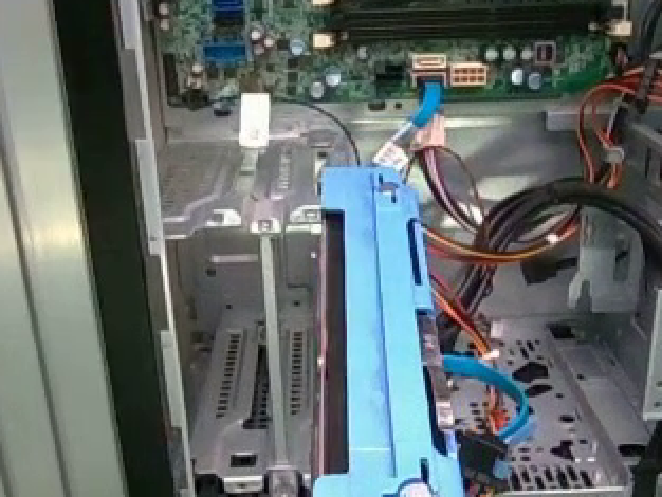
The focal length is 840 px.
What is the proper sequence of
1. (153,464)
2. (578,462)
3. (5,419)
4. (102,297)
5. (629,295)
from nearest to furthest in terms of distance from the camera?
(102,297), (153,464), (578,462), (629,295), (5,419)

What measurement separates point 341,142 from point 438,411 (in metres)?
0.300

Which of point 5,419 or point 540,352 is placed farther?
point 5,419

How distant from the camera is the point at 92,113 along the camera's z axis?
0.289 m

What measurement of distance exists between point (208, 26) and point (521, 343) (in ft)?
0.845

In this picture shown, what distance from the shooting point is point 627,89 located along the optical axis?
16.33 inches

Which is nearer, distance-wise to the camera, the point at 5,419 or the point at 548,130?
the point at 548,130

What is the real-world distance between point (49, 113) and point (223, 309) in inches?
5.93

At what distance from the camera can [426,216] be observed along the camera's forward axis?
1.551 feet

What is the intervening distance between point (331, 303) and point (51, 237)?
34.8 centimetres

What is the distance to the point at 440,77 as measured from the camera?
43.3 cm

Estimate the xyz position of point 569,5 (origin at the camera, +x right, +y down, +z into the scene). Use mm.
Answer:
(122, -124, 425)

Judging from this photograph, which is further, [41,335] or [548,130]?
[41,335]

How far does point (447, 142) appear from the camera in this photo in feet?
1.531

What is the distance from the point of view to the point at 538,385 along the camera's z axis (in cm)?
45.8

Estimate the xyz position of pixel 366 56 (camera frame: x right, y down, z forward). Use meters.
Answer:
(0.018, -0.098, 0.427)

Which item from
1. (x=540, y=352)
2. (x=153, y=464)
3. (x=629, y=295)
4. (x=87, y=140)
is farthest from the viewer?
(x=540, y=352)

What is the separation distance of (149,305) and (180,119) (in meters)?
0.165

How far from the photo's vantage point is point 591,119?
1.460 ft

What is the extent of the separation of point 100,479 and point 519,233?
1.059 ft

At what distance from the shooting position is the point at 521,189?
480 millimetres

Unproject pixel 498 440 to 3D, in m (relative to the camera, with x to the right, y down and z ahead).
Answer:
(0.061, 0.070, 0.305)

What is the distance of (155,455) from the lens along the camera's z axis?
341mm
